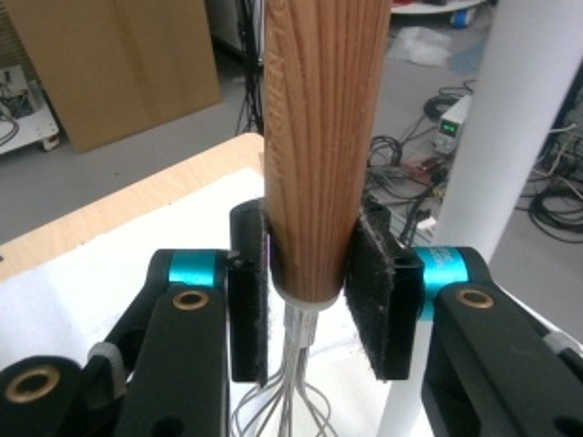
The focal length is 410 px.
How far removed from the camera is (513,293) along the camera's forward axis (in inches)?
47.29

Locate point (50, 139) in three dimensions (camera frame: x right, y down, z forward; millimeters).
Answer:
(-1077, -352, 1765)

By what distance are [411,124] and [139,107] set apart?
1196 mm

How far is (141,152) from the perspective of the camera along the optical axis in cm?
174.2

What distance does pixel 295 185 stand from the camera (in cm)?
8.4

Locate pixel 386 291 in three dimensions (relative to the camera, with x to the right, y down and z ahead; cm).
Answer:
(1.8, 1.4, 7.9)

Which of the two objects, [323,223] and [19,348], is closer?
[323,223]

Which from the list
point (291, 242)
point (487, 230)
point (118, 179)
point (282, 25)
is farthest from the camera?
point (118, 179)

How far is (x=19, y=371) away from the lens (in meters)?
0.05

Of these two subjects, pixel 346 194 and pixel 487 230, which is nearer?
pixel 346 194

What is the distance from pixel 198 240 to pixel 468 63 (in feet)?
6.90

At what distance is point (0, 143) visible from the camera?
1.71 meters

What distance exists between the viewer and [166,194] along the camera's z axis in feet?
2.00

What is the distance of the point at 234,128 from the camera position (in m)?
1.84

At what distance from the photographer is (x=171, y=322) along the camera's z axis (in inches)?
2.45

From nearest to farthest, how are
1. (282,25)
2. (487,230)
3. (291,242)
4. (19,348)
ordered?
(282,25), (291,242), (487,230), (19,348)

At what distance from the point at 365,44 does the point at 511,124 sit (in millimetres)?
53

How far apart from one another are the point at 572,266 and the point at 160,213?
1219 mm

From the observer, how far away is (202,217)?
552mm

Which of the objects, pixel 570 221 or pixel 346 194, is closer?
pixel 346 194

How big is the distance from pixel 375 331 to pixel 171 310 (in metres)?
0.04

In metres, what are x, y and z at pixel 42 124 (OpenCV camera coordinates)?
(-1.135, -0.429, 1.800)
